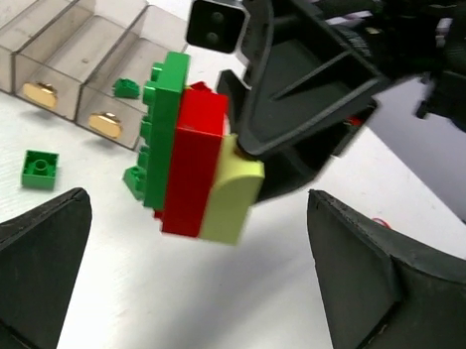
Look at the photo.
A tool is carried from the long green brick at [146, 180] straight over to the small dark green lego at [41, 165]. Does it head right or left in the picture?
left
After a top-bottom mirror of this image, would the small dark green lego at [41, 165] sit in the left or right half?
left
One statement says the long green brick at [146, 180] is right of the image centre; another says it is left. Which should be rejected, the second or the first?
the first
